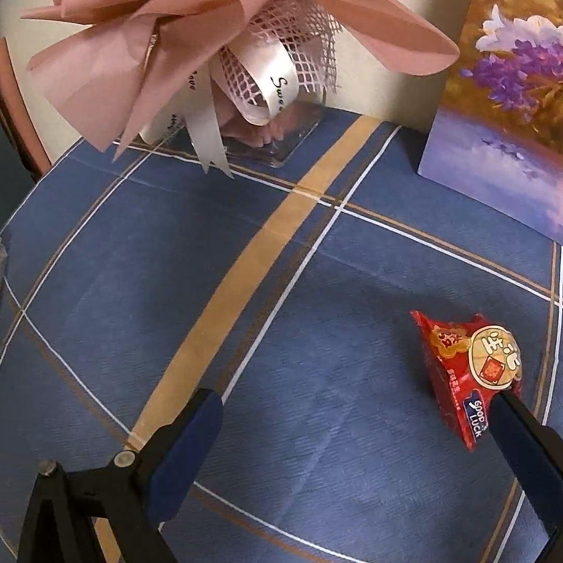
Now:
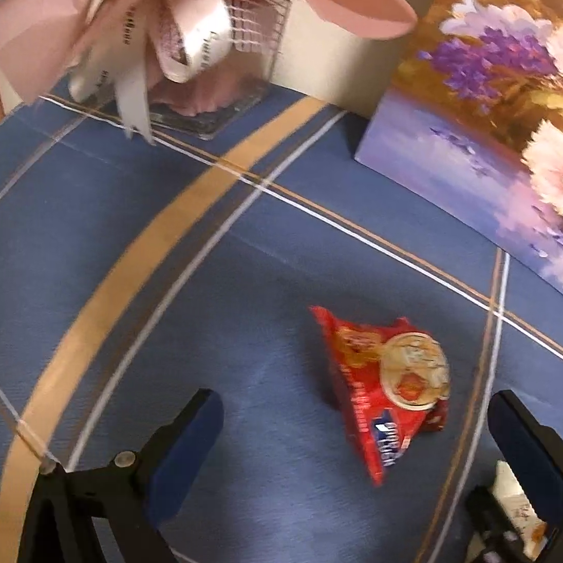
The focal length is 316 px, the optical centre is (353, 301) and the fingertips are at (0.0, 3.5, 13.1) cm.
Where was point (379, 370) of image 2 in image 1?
[468, 359]
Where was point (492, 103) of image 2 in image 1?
[532, 111]
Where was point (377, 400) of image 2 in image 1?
[467, 383]
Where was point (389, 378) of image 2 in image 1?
[475, 364]
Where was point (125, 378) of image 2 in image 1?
[238, 387]
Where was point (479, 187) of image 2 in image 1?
[530, 188]
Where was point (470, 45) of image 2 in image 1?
[504, 59]
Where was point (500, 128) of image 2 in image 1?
[542, 132]
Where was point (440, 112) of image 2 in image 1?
[488, 124]
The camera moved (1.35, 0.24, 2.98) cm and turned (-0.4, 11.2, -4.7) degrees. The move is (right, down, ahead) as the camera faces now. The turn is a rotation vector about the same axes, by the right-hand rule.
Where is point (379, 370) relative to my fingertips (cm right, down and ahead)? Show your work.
Match in image 1: (468, 359)
Lens distortion: too large to triangulate
Depth by eye ≈ 12.2 cm
Right of the camera = (x − centre x) × depth / focal length = (379 − 353) × 12.2 / 316 = 1.0 cm
Down from the camera = (y − centre y) × depth / focal length = (370 − 301) × 12.2 / 316 = 2.7 cm
Offset = (right, down, depth) − fingertips = (1.0, 2.7, 12.2) − (0.0, 3.5, 13.1) = (1.0, -0.8, -0.9) cm
Would the fingertips close on that exact spot? yes
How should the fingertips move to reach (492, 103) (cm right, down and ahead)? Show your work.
Match in image 1: (532, 111)
Lens distortion: large, but it has little effect on this depth
Without the rotation = (532, 111) rotated by (0.4, -11.2, 4.7) degrees = (472, 136)
Disparity in y = 136 − 103 = 33 px
Pixels from centre = 136 − 301 = -165 px
Depth = (focal length × move down − pixels from centre × move ahead) / disparity = (316 × 0.24 − (-165) × 2.98) / 33 = (75.84 − (-491.7)) / 33 = 567.54 / 33 = 17.2 cm
Right of the camera ≈ 9.6 cm
Down from the camera ≈ -13.7 cm
Offset = (right, down, depth) − fingertips = (9.6, -13.7, 17.2) − (0.0, 3.5, 13.1) = (9.6, -17.2, 4.1) cm
Would the fingertips close on that exact spot? no
